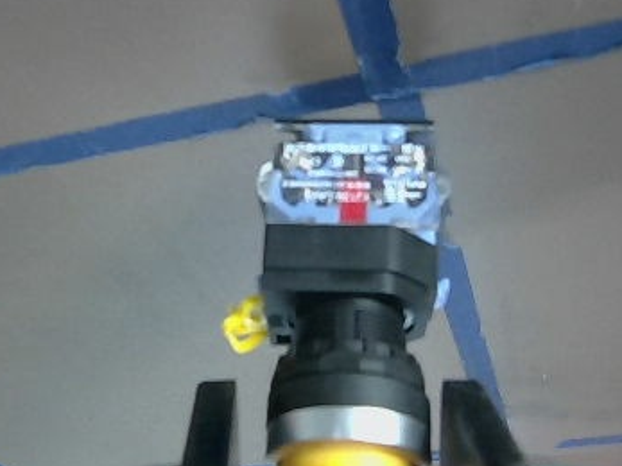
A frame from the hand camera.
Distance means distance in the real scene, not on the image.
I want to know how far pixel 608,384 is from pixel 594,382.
roughly 0.6 centimeters
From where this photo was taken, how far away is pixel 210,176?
Its depth is about 20.8 centimeters.
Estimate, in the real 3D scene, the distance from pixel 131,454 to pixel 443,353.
I'd say 16.7 centimeters.
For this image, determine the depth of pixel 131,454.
Roughly 38.3 centimeters from the viewpoint.
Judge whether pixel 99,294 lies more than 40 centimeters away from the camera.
No.
